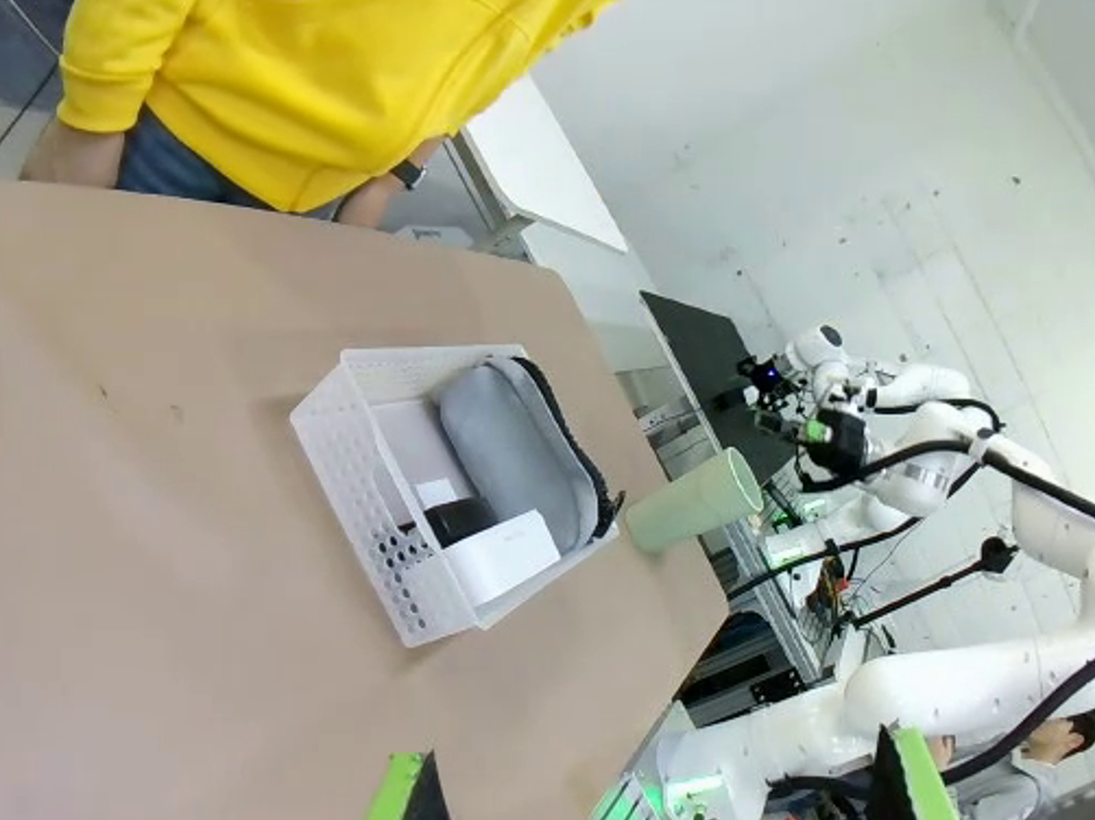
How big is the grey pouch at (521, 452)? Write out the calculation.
True span ≈ 18.5 cm
Edges: (470, 370), (581, 546)
Span in the image = √((581 - 470)² + (546 - 370)²) = 208 px
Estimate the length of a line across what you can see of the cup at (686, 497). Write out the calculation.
True span ≈ 7.3 cm
Edges: (677, 478), (704, 531)
Span in the image = √((704 - 677)² + (531 - 478)²) = 59 px
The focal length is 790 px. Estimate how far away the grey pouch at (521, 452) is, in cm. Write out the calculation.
Depth = focal length · true span / span in the image = 790 · 18.5 / 208 = 70.3 cm
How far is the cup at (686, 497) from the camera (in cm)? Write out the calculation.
Depth = focal length · true span / span in the image = 790 · 7.3 / 59 = 97.7 cm
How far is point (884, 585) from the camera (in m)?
2.930
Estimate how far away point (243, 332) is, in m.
0.540
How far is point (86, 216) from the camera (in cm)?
43.6
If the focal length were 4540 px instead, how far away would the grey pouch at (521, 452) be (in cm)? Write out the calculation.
Depth = focal length · true span / span in the image = 4540 · 18.5 / 208 = 403.8 cm
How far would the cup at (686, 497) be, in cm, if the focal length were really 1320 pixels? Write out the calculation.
Depth = focal length · true span / span in the image = 1320 · 7.3 / 59 = 163.3 cm
